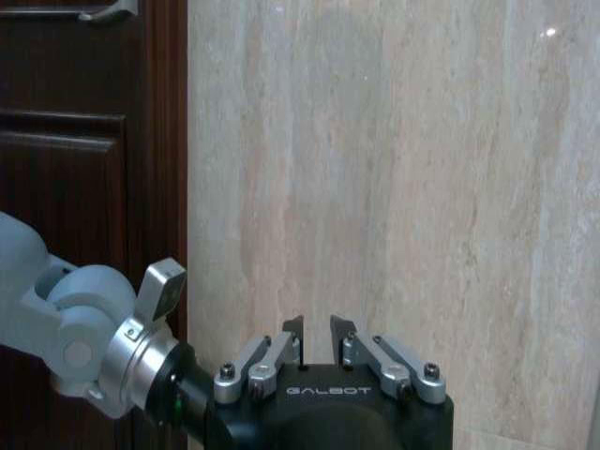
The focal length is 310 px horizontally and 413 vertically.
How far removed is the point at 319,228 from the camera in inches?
15.29

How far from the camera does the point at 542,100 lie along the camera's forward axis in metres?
0.319

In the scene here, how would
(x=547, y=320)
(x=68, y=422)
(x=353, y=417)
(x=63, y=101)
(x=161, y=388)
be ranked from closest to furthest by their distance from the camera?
1. (x=353, y=417)
2. (x=161, y=388)
3. (x=547, y=320)
4. (x=63, y=101)
5. (x=68, y=422)

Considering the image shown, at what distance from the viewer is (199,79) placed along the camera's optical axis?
40.2 cm

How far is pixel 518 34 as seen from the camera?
317 mm

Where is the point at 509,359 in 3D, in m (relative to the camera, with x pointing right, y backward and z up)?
(0.241, -0.352, -0.113)

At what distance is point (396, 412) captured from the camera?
11.6cm

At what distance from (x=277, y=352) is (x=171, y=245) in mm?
309

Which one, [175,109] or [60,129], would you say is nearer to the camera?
[175,109]

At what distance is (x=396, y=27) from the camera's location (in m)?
0.344

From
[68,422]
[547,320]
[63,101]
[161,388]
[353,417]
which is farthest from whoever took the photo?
[68,422]

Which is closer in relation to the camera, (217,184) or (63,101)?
(217,184)

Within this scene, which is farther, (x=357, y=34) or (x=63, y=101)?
(x=63, y=101)

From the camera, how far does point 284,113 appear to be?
0.384m

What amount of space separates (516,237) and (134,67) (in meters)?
0.615

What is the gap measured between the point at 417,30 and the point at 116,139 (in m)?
0.525

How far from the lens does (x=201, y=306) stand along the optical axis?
426mm

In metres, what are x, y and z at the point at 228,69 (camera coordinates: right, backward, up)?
(-0.099, -0.395, 0.158)

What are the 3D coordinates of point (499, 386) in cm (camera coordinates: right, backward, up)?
(23.3, -35.7, -13.9)

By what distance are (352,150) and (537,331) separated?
26.2cm

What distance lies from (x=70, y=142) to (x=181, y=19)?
37.8 centimetres

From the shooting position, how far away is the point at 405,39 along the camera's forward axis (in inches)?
13.50

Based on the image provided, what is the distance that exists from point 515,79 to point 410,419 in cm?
33.1
